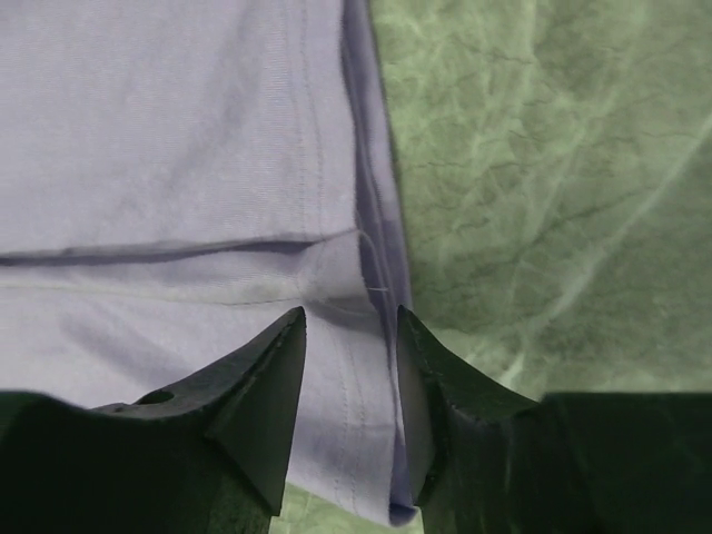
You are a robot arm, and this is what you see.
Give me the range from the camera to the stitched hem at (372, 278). 14.8 cm
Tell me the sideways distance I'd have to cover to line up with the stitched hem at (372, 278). right: 0.8 cm
